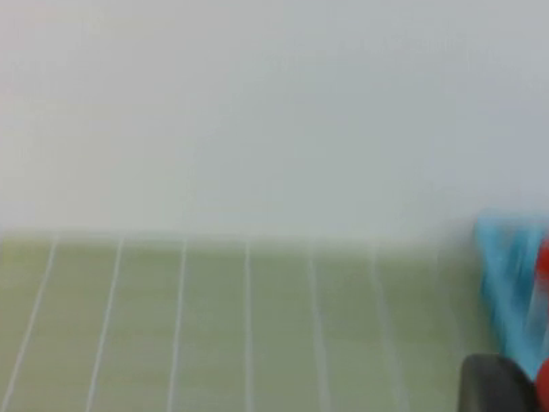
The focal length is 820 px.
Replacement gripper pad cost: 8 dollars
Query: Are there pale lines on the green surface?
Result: Yes, several
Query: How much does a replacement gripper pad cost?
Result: 8 dollars
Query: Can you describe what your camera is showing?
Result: A blurry view of a pale green surface with thin white lines running across it, a plain whitish area above, and a blue object with something red and something dark at the right edge.
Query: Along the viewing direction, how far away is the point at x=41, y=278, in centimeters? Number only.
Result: 64.3
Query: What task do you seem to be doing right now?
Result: Unclear, perhaps handling the blue or red item
